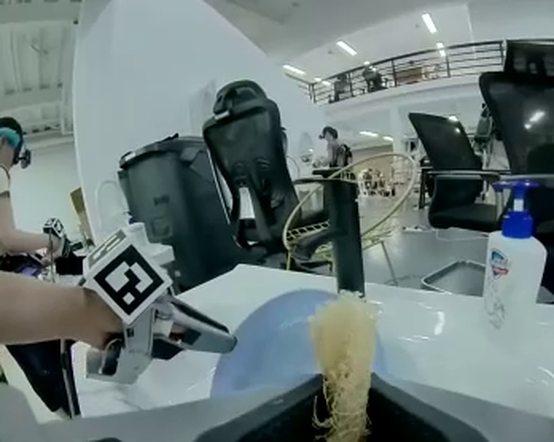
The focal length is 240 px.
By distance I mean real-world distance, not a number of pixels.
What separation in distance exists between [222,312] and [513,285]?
0.414 meters

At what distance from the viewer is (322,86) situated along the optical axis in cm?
478.9

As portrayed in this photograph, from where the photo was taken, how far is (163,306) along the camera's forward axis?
0.842 feet

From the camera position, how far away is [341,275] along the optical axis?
299 mm

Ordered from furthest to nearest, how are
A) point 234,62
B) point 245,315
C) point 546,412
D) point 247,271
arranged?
1. point 234,62
2. point 247,271
3. point 245,315
4. point 546,412

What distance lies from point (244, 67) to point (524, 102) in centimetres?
309.9

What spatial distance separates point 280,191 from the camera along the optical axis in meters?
1.143

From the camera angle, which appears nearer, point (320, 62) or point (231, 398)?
point (231, 398)

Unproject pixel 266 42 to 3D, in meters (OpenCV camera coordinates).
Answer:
(-0.428, -3.754, 4.719)

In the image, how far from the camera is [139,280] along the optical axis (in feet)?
0.778

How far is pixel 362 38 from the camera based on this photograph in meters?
4.015

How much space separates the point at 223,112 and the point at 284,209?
512 millimetres

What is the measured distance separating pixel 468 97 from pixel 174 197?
4.329 meters

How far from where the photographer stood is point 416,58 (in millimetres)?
3590

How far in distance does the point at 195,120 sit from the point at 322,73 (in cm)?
360.5

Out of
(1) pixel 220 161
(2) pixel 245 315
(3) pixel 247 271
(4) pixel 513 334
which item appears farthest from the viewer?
(1) pixel 220 161

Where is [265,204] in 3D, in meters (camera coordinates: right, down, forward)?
(-0.057, -0.078, 1.159)

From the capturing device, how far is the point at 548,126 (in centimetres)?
40.6

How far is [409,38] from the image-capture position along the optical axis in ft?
11.419

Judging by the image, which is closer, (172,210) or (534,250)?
(534,250)

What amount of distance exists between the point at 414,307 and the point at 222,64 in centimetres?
319.5

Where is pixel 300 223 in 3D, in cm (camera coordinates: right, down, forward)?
(10.4, 1.0, 112.2)

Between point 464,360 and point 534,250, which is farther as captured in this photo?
point 464,360
